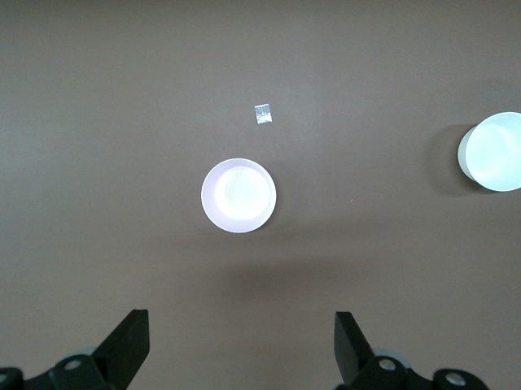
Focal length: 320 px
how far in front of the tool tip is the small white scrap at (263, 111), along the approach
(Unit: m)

Roughly 0.381 m ahead of the tips.

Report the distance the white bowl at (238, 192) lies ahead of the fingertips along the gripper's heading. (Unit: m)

The white bowl at (238, 192): 0.385 m.

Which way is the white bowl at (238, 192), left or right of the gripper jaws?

Left, as far as I can tell.

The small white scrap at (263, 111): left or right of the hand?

It's right for the small white scrap at (263, 111).

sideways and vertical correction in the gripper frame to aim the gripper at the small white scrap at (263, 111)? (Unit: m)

It's 0.010 m right and 0.175 m up in the gripper's frame.

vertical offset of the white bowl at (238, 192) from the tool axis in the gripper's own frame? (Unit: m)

The gripper's vertical error to the white bowl at (238, 192), expressed in its own frame, is 0.038 m up.

